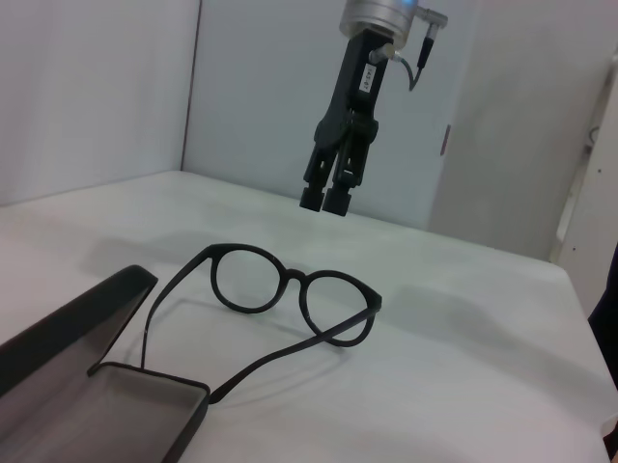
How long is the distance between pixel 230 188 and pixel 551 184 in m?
1.179

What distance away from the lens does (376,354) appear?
44.6 cm

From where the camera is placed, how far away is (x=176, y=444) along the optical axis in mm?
298

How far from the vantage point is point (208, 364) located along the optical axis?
15.30 inches

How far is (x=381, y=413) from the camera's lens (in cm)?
37.0

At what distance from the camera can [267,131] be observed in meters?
0.885

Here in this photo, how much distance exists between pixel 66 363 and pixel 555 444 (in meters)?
0.295

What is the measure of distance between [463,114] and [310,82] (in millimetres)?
932

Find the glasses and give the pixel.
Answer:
(294, 275)

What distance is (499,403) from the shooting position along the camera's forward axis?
0.409 meters

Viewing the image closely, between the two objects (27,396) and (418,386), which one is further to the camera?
(418,386)

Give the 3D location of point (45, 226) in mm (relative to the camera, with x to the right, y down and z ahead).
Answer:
(-252, -8, 580)

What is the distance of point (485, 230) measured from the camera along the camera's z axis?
1.774 meters

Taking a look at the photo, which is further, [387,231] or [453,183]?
[453,183]

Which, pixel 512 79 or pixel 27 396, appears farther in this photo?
pixel 512 79

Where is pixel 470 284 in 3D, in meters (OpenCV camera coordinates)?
(0.186, 0.055, 0.655)

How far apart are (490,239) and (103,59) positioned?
4.495 feet

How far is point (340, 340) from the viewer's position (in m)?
0.458
